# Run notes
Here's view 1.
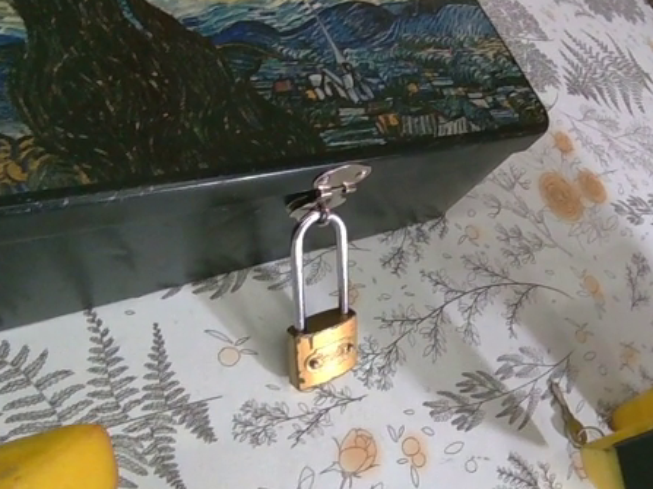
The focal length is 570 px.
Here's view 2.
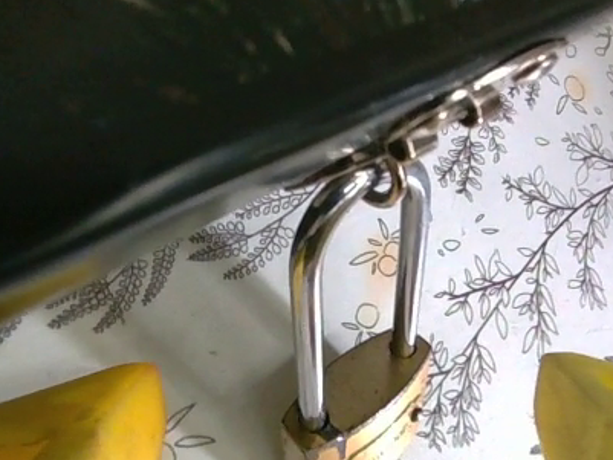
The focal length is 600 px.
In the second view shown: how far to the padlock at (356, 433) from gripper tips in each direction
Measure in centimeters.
0.1 cm right, 0.9 cm down and 0.1 cm back from the fingertips.
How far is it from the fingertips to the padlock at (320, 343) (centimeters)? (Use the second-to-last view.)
approx 13.2 cm
